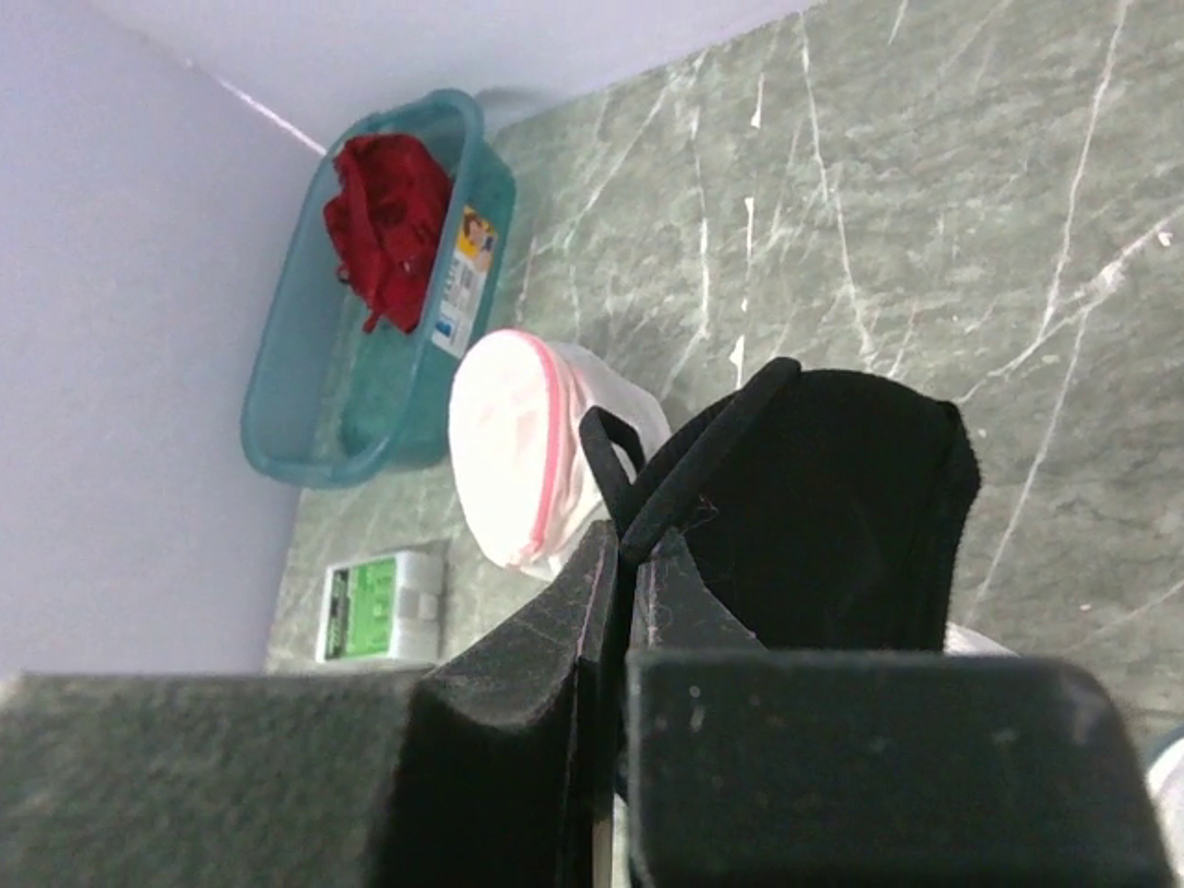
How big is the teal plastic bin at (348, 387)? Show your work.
Actual size: about 36.5 cm
Opposite edges: (330, 486), (445, 90)
Apparent size = sqrt((445 - 330)^2 + (486 - 90)^2) = 412 px
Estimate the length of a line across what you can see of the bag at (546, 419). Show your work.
Actual size: about 13.8 cm
Opposite edges: (467, 519), (597, 358)
Apparent size = sqrt((597 - 467)^2 + (519 - 358)^2) = 207 px
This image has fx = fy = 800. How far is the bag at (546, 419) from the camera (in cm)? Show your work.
Distance from the camera = focal length * actual size / apparent size = 800 * 13.8 / 207 = 53.3 cm
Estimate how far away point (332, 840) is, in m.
0.03
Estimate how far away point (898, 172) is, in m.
0.53
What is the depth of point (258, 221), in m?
0.83
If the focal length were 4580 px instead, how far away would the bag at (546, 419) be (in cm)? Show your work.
Distance from the camera = focal length * actual size / apparent size = 4580 * 13.8 / 207 = 305.3 cm
